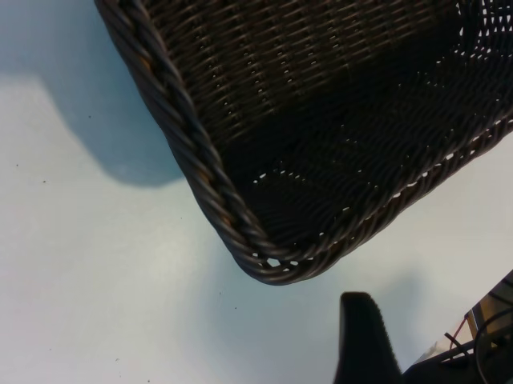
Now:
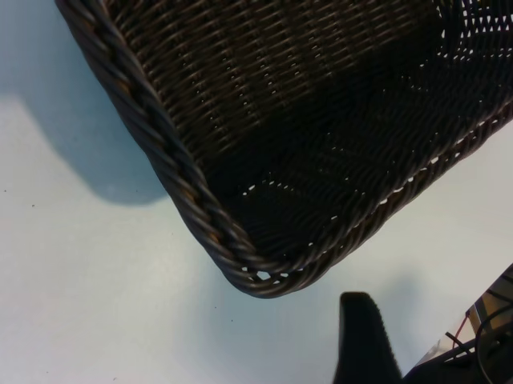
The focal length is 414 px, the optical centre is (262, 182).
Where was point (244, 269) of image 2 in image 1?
[255, 254]
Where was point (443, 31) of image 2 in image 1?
[461, 29]
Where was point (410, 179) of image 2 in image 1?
[425, 174]
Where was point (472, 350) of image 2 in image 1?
[470, 351]
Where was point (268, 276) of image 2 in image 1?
[278, 263]
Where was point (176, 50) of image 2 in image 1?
[195, 32]
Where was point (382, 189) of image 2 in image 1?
[396, 182]
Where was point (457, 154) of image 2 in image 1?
[472, 152]
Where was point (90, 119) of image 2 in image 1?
[104, 98]
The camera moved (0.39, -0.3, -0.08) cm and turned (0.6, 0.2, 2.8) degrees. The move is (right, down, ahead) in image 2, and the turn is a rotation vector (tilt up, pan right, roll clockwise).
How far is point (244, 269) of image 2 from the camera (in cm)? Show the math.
Match in image 1: (255, 254)
Lens distortion: small
Corrected for the turn = (255, 254) rotated by (-0.6, -0.2, -2.8) degrees = (257, 259)
Parallax in x = 257 - 244 = 13 px
Pixels from centre = 257 - 262 = -5 px
Depth = (focal length * move right - pixels from centre * move ahead) / parallax = (414 * 0.39 - (-5) * (-0.08)) / 13 = (161.46 - 0.4) / 13 = 161.06 / 13 = 12.4 cm
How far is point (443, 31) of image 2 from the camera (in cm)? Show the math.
Match in image 1: (461, 29)
Lens distortion: small
Corrected for the turn = (461, 29) rotated by (-0.6, -0.2, -2.8) degrees = (451, 25)
Parallax in x = 451 - 443 = 8 px, too small to triangulate
Depth ≈ 20.7 cm
